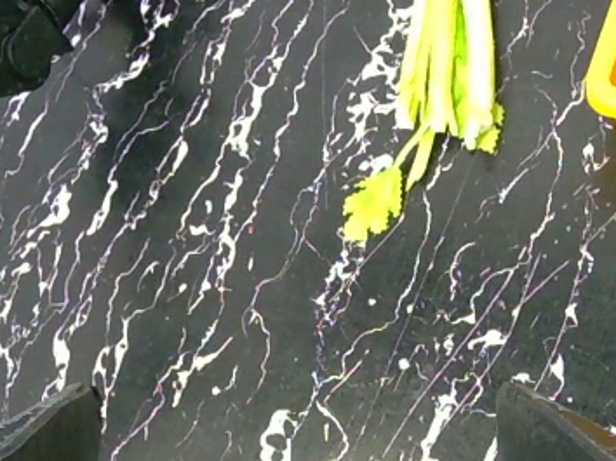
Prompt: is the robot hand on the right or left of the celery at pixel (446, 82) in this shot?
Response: left

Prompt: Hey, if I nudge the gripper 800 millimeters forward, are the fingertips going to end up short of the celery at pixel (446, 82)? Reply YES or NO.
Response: NO

